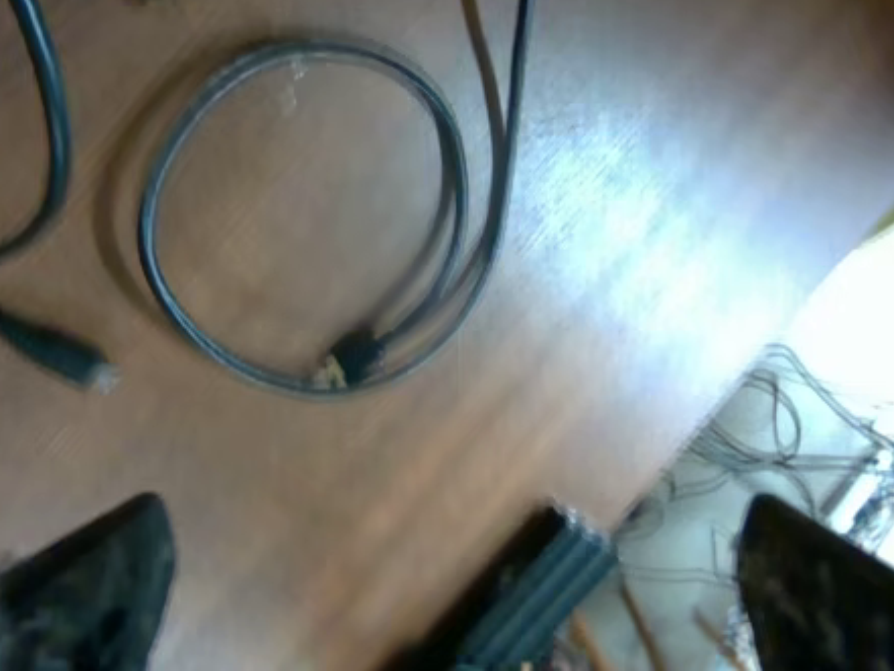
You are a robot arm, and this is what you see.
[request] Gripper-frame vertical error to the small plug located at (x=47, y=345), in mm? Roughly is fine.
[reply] Down by 43mm.
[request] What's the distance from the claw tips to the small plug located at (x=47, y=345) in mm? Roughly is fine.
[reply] 209mm.
